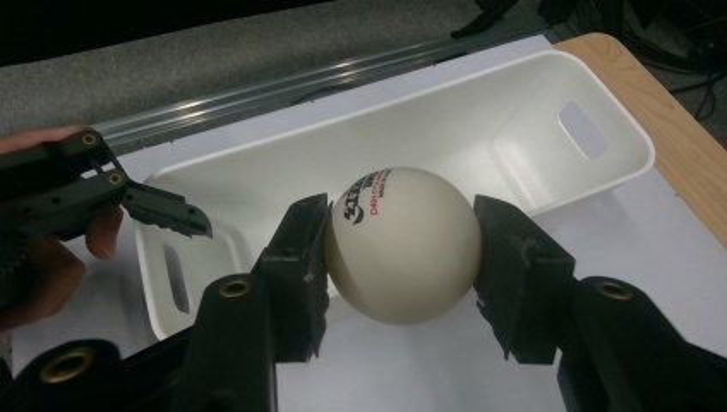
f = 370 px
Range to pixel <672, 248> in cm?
28.5 centimetres
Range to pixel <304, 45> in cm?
128.2 centimetres
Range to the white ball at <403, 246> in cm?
7.4 centimetres
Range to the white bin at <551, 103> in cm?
26.4 centimetres
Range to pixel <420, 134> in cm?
26.5 centimetres
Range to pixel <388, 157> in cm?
27.4 centimetres
